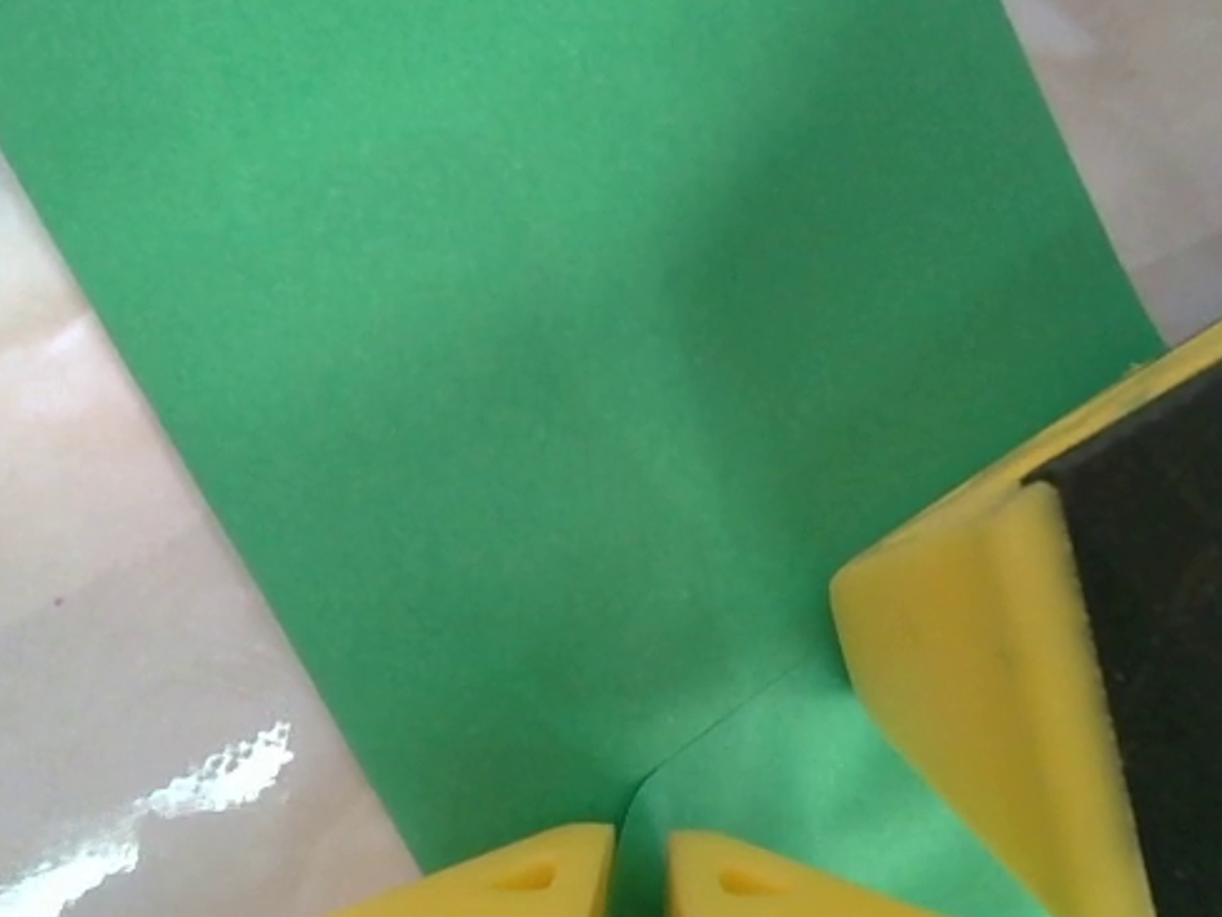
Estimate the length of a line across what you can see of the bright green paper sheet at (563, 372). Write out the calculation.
Actual size ≈ 9.4 cm
Edges: (245, 559), (1037, 96)
Size in the image = √((1037 - 245)² + (559 - 96)²) = 917 px
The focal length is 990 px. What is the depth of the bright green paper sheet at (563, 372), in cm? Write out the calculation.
Distance = focal length × actual size / size in the image = 990 × 9.4 / 917 = 10.1 cm
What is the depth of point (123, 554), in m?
0.086
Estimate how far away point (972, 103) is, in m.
0.104
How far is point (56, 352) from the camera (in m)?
0.086
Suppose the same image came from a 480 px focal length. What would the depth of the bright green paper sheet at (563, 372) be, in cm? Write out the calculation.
Distance = focal length × actual size / size in the image = 480 × 9.4 / 917 = 4.9 cm
